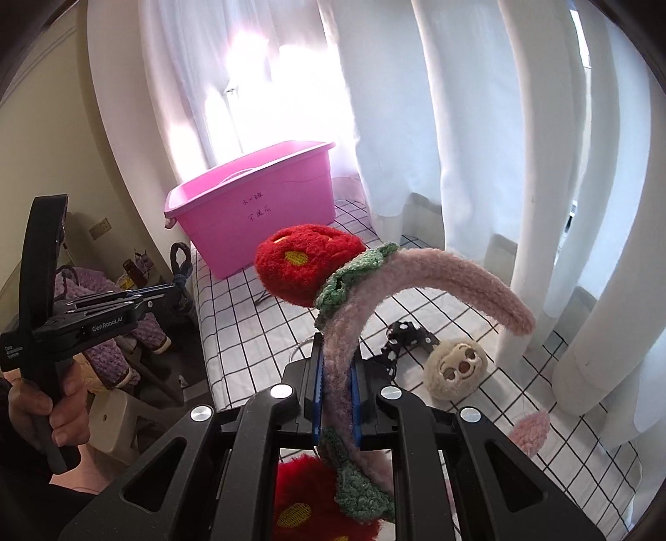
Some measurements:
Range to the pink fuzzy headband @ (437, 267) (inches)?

The camera is 4.2 in from the pink fuzzy headband @ (437, 267).

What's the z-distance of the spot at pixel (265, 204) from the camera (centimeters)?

The depth is 45.4 cm.

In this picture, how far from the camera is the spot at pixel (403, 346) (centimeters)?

31.4 cm or so.

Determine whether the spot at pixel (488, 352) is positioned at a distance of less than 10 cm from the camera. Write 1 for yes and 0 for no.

0

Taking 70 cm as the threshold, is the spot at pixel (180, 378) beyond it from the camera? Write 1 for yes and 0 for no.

1

